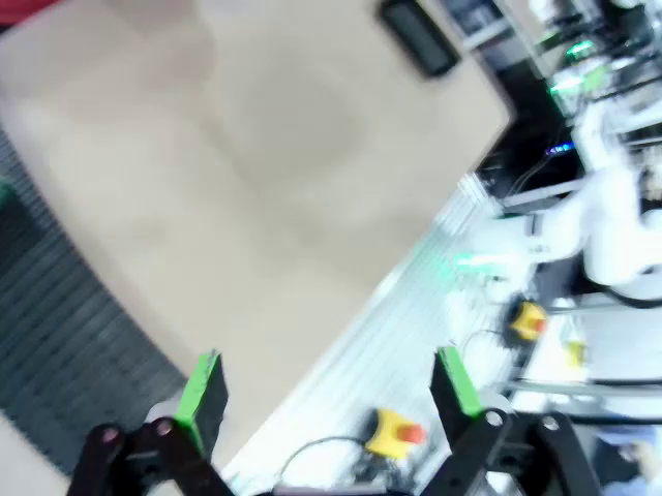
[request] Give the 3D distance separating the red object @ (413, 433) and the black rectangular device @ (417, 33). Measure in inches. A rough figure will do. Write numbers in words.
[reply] thirty inches
